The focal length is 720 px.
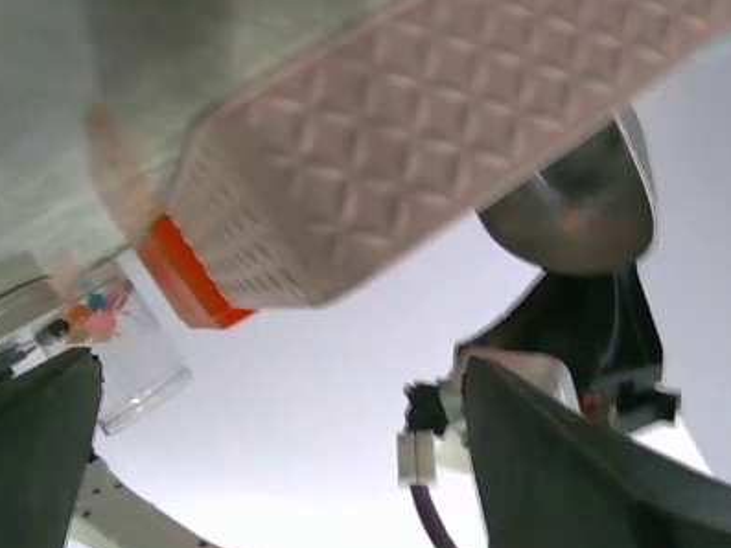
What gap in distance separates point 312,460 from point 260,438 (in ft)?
0.269

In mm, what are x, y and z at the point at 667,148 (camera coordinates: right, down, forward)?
(362, -152, 896)

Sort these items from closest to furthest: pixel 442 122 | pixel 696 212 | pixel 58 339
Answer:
pixel 442 122 < pixel 58 339 < pixel 696 212

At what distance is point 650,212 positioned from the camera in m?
0.326

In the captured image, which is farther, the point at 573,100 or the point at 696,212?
the point at 696,212

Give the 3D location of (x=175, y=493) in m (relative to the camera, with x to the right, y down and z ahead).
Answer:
(-0.264, 0.306, 0.980)

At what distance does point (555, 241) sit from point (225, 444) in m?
0.746

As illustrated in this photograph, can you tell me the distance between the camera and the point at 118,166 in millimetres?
160

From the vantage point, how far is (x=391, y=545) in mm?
1058

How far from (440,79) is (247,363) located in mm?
879

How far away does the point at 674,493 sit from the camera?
0.265ft

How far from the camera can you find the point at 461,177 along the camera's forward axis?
0.548 feet

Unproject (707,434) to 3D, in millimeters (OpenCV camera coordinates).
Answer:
(514, 243, 1117)

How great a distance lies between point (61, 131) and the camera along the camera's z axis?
0.372ft

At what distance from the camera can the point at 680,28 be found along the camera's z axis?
0.185 m

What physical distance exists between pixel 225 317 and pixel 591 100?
0.231 meters

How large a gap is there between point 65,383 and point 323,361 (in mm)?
917

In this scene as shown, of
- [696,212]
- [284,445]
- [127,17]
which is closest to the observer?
[127,17]

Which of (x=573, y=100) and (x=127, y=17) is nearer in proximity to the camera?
(x=127, y=17)

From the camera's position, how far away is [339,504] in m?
1.039

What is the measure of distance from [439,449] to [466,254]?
0.833 meters

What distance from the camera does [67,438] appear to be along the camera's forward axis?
12.4 cm

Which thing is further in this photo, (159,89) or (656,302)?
(656,302)
